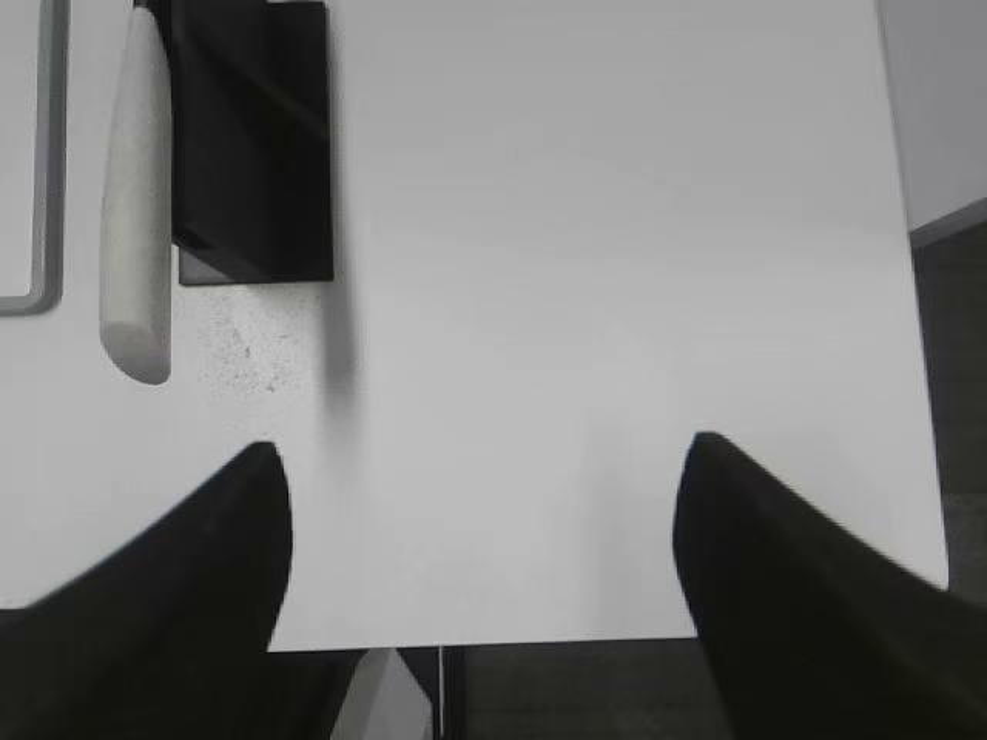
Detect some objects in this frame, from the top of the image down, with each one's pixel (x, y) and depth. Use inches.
1. white cylindrical object: [136, 227]; 9.8 in
2. gray tray: [45, 290]; 15.2 in

